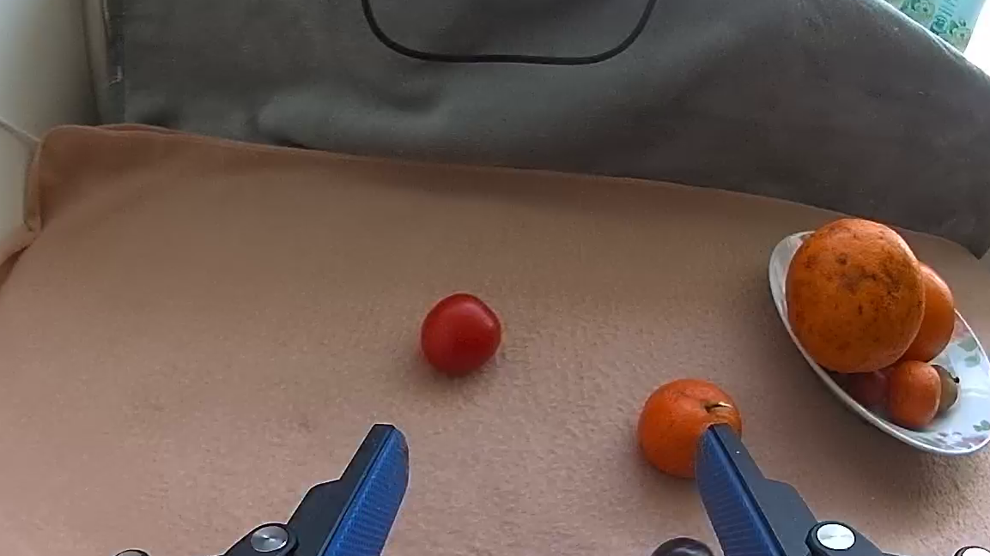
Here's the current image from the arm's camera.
Keeping the tomato at <460, 333> where it is, which way must the plate at <966, 410> be moved to reach it, right or left? Answer: Left.
So the gripper opens to 8cm. Is the tomato at <460, 333> narrow enough for it? Answer: Yes.
In this wrist-camera shot, is the mandarin to the right or the left of the tomato at <460, 333>? Answer: Right.
